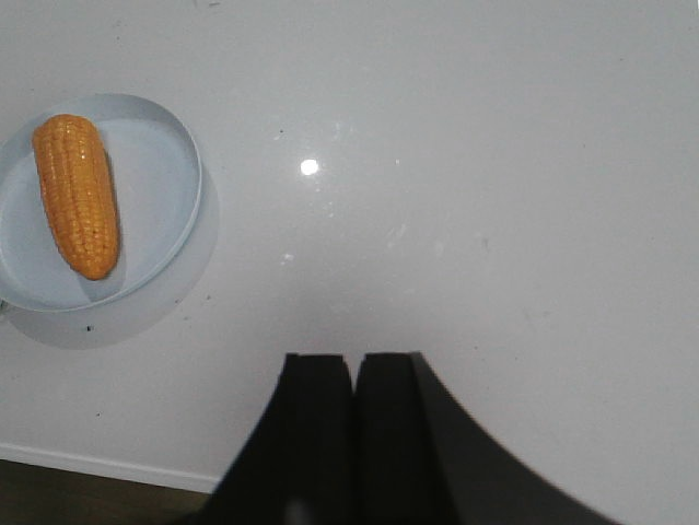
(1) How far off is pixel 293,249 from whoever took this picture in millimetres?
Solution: 391 millimeters
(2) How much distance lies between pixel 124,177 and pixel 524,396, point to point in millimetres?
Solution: 338 millimeters
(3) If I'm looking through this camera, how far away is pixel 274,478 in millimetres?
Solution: 75 millimeters
